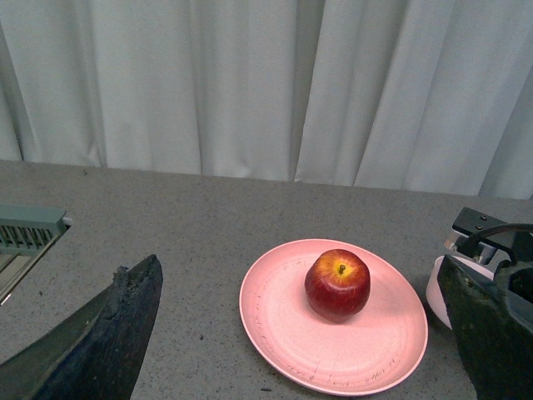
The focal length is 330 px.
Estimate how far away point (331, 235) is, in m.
0.57
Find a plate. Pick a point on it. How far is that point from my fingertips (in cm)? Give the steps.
Where the fingertips would meet: pixel (299, 265), depth ≈ 10.2 cm
Plate: pixel (361, 356), depth ≈ 37.8 cm
Ahead = object depth - fingertip depth = 37.8 - 10.2 = 27.6 cm
Right of the fingertips ≈ 10.0 cm
Down from the fingertips ≈ 15.5 cm
Distance = √(ahead² + right² + down²) = √(27.6² + 10.0² + 15.5²) = 33.2 cm
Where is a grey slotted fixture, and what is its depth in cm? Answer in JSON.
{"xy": [30, 229], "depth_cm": 58.0}
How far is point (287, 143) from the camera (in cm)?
66.6
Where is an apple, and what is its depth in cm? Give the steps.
Pixel: (337, 278)
Edge pixels: (318, 314), (357, 257)
Span in the image = √((357 - 318)² + (314 - 257)²) = 69 px
Actual span ≈ 8.3 cm
Depth = focal length · actual span / span in the image = 330 · 8.3 / 69 = 39.7 cm
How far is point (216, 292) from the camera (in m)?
0.45
